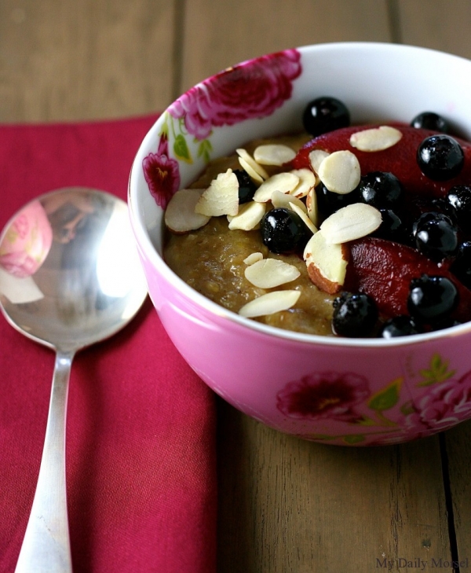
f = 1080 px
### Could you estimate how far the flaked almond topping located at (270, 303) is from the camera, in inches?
11.9 in

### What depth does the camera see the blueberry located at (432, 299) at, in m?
0.289 m

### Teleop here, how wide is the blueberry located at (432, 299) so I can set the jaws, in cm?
1.4 cm

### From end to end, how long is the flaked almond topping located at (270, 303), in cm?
1.8 cm

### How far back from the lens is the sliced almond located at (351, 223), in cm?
31.8 cm

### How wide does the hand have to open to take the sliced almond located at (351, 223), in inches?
0.4 in

